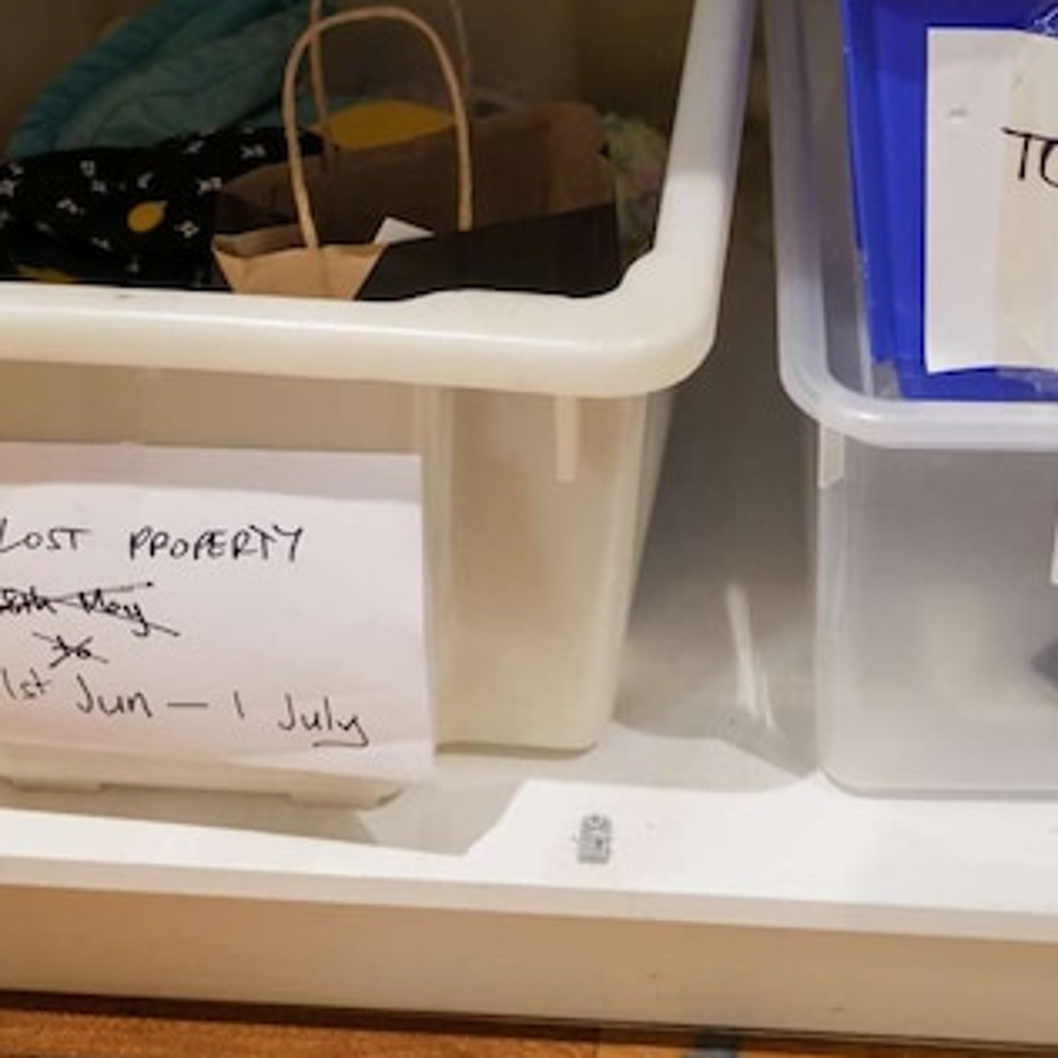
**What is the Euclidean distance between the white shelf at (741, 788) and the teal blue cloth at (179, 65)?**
1.4 ft

